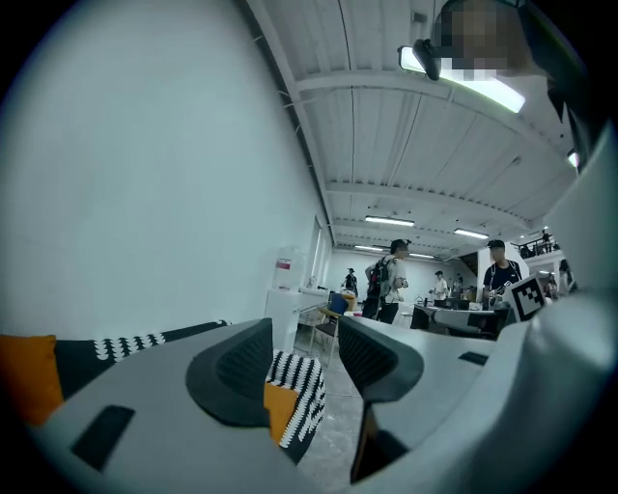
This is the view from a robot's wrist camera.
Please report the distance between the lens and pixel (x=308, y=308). Maybe 2.235 meters.
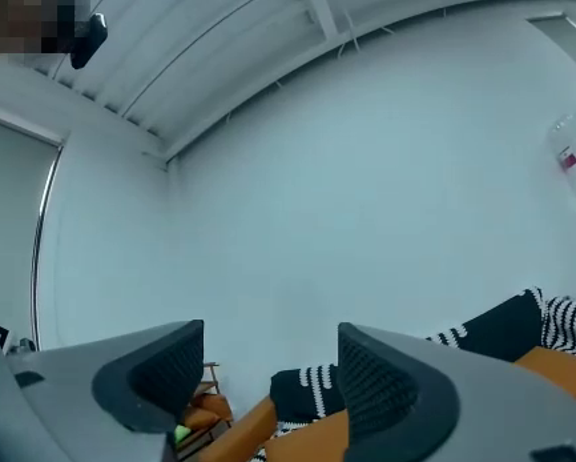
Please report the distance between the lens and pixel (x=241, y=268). Maybe 1.321 meters.
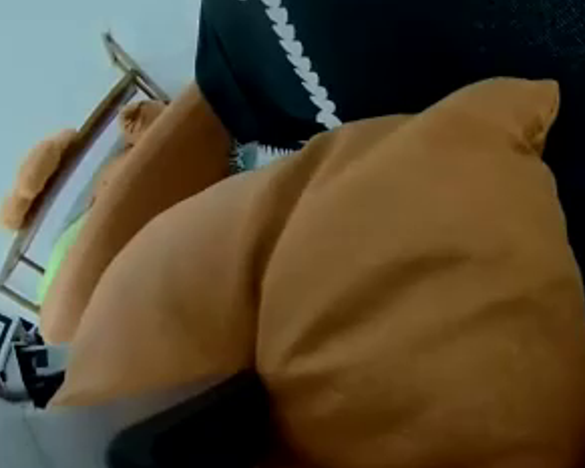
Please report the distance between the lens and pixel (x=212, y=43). Maybe 0.496 meters.
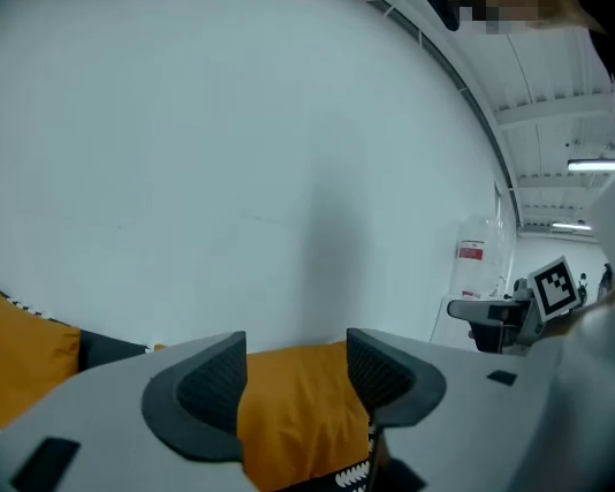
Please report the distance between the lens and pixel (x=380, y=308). Maybe 0.617 meters.
